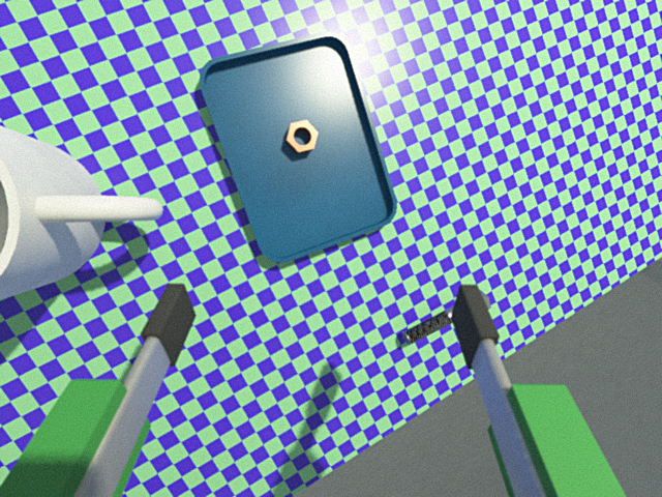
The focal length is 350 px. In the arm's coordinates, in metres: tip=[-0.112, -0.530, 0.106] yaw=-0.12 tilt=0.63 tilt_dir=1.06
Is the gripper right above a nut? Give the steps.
Nut: at (305, 128)
Where the gripper would land if it went straight down: (293, 270)
Error right in the picture ≈ 0.006 m
Error up in the picture ≈ 0.084 m
Picture right, in the arm's axes = (cos(yaw), sin(yaw)) = (cos(-0.12), sin(-0.12)) = (0.993, -0.120)
Picture up, in the arm's axes = (-sin(yaw), cos(yaw)) = (0.120, 0.993)
Move = error right × picture right + error up × picture up = 0.006 × (0.993, -0.120) + 0.084 × (0.120, 0.993) = (0.016, 0.083) m
New position = tip + move = (-0.112, -0.530) + (0.016, 0.083) = (-0.096, -0.447) m
Distance to move = √(0.016² + 0.083²) = 0.085 m
Lined up (within 0.02 m)? 0.085 ≥ 0.02, so no
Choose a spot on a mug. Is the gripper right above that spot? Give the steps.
Mug: at (32, 213)
Where the gripper would land if it went straight down: (293, 270)
Error right in the picture ≈ -0.102 m
Error up in the picture ≈ 0.034 m
Picture right, in the arm's axes = (cos(yaw), sin(yaw)) = (cos(-0.12), sin(-0.12)) = (0.993, -0.120)
Picture up, in the arm's axes = (-sin(yaw), cos(yaw)) = (0.120, 0.993)
Move = error right × picture right + error up × picture up = -0.102 × (0.993, -0.120) + 0.034 × (0.120, 0.993) = (-0.097, 0.046) m
New position = tip + move = (-0.112, -0.530) + (-0.097, 0.046) = (-0.209, -0.484) m
Distance to move = √((-0.097)² + 0.046²) = 0.107 m
Lined up (within 0.02 m)? 0.107 ≥ 0.02, so no
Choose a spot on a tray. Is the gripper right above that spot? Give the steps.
Tray: at (318, 178)
Where the gripper would land if it went straight down: (293, 270)
Error right in the picture ≈ 0.015 m
Error up in the picture ≈ 0.056 m
Picture right, in the arm's axes = (cos(yaw), sin(yaw)) = (cos(-0.12), sin(-0.12)) = (0.993, -0.120)
Picture up, in the arm's axes = (-sin(yaw), cos(yaw)) = (0.120, 0.993)
Move = error right × picture right + error up × picture up = 0.015 × (0.993, -0.120) + 0.056 × (0.120, 0.993) = (0.022, 0.054) m
New position = tip + move = (-0.112, -0.530) + (0.022, 0.054) = (-0.090, -0.476) m
Distance to move = √(0.022² + 0.054²) = 0.058 m
Lined up (within 0.02 m)? 0.058 ≥ 0.02, so no
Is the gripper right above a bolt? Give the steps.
Bolt: at (433, 324)
Where the gripper would land if it went straight down: (293, 270)
Error right in the picture ≈ 0.090 m
Error up in the picture ≈ -0.037 m
Picture right, in the arm's axes = (cos(yaw), sin(yaw)) = (cos(-0.12), sin(-0.12)) = (0.993, -0.120)
Picture up, in the arm's axes = (-sin(yaw), cos(yaw)) = (0.120, 0.993)
Move = error right × picture right + error up × picture up = 0.090 × (0.993, -0.120) + (-0.037) × (0.120, 0.993) = (0.085, -0.048) m
New position = tip + move = (-0.112, -0.530) + (0.085, -0.048) = (-0.027, -0.578) m
Distance to move = √(0.085² + (-0.048)²) = 0.098 m
Lined up (within 0.02 m)? 0.098 ≥ 0.02, so no
